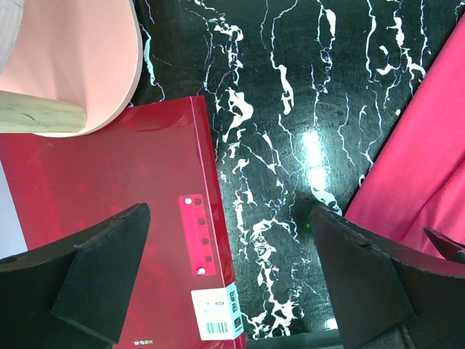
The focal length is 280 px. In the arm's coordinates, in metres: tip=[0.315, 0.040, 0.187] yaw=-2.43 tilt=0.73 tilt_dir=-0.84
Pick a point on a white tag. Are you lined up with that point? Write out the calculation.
White tag: pixel (216, 308)
Where the gripper would land if lowered vertically: (234, 173)
Error right in the image ≈ -0.020 m
Error up in the image ≈ -0.164 m
Image right, in the arm's axes = (cos(yaw), sin(yaw)) = (cos(-2.43), sin(-2.43)) = (-0.757, -0.653)
Image up, in the arm's axes = (-sin(yaw), cos(yaw)) = (0.653, -0.757)
Move = error right × image right + error up × image up = -0.020 × (-0.757, -0.653) + (-0.164) × (0.653, -0.757) = (-0.092, 0.137) m
Target = tip + move = (0.315, 0.040) + (-0.092, 0.137) = (0.223, 0.177) m
Distance to move = √((-0.092)² + 0.137²) = 0.165 m
Lined up (within 0.02 m)? 0.165 ≥ 0.02, so no
